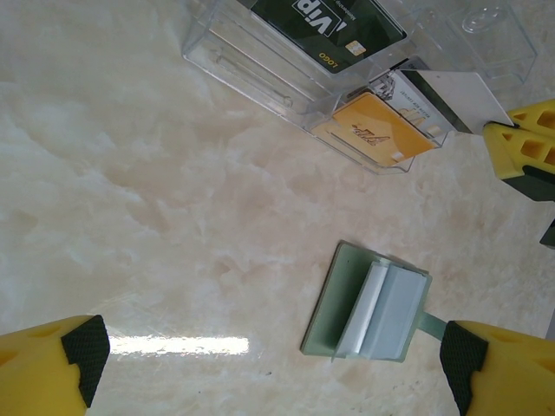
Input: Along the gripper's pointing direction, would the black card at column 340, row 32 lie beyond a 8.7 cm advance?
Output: Yes
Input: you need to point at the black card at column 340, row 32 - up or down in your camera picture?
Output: Up
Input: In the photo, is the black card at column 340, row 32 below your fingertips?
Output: No
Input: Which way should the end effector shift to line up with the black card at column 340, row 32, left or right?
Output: Right
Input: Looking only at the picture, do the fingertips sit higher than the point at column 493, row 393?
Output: Yes
